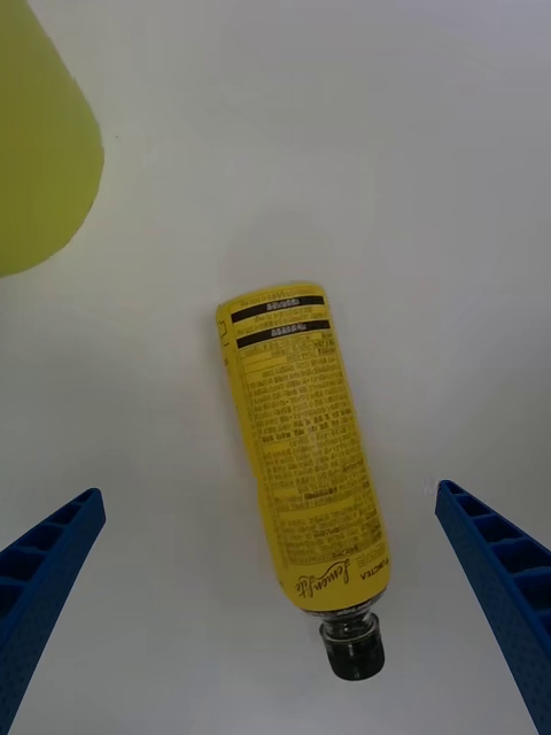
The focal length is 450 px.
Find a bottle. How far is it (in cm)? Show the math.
Position in the image: (304, 436)
Edge pixels: (264, 290), (362, 680)
Size in the image = sqrt((362 - 264)**2 + (680 - 290)**2) = 402 px
True size ~ 20.4 cm
Distance = focal length * true size / size in the image = 450 * 20.4 / 402 = 22.8 cm
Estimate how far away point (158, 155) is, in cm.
29.9
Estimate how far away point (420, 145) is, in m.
0.277
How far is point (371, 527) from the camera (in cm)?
22.3
